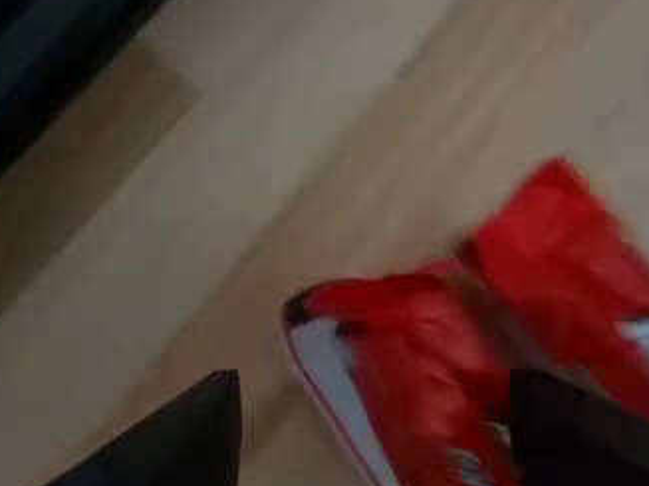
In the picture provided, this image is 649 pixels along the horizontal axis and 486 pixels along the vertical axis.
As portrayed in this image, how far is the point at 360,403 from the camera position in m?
0.103

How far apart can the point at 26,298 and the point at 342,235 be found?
5.8 cm

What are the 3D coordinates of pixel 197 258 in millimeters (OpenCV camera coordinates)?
(-23, 3, 116)

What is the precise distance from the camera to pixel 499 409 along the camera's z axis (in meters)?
0.105

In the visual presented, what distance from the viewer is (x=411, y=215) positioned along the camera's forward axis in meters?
0.122

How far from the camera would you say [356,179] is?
12.1 centimetres

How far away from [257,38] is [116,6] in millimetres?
25

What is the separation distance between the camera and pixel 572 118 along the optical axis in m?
0.128

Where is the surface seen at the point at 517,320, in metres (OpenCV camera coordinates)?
(0.033, 0.013, 0.110)

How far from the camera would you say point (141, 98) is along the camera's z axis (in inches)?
4.62

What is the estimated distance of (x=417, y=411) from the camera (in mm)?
101

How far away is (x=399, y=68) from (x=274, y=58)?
0.024 metres

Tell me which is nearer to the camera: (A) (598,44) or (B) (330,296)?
(B) (330,296)

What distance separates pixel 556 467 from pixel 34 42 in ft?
0.324

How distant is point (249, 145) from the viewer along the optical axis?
119mm

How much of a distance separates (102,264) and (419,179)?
0.199 feet

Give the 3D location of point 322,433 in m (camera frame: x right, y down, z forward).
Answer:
(0.000, 0.035, 0.116)

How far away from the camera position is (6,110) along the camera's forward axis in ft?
0.334

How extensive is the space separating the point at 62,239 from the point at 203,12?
4.9 centimetres

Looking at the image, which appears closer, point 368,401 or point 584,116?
point 368,401

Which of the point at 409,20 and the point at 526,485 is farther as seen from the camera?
the point at 409,20
